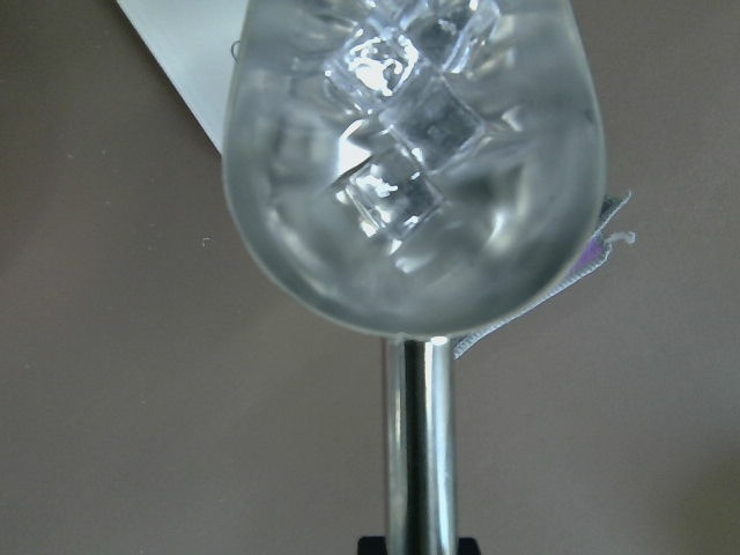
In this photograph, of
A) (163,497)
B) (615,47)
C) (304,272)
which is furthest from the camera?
(163,497)

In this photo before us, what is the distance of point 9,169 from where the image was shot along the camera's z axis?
317 mm

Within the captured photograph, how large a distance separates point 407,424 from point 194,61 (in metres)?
0.28

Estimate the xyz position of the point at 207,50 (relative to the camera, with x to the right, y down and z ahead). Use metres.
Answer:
(-0.094, -0.130, 0.308)

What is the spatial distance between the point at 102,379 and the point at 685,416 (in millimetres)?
339

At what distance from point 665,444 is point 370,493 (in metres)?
0.17

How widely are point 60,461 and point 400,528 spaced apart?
29.7 cm

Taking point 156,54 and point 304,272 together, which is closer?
point 304,272

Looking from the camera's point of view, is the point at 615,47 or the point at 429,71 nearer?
the point at 429,71

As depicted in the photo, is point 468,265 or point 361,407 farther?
point 361,407

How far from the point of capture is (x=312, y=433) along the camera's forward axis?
0.31 meters

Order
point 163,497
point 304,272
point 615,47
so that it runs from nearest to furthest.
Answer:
point 304,272
point 615,47
point 163,497

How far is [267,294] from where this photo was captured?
0.31 meters

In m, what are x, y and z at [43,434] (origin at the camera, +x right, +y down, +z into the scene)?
(-0.198, 0.096, 0.322)

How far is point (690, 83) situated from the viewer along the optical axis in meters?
0.30

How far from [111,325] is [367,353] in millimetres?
153

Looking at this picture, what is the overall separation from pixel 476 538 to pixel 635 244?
191 millimetres

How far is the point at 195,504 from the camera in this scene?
0.32 m

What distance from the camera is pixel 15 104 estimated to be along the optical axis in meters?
0.32

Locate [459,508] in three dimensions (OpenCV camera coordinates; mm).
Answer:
(51, 135, 310)

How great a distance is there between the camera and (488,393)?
30.7cm

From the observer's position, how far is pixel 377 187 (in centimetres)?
13.4

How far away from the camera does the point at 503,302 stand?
0.14 meters
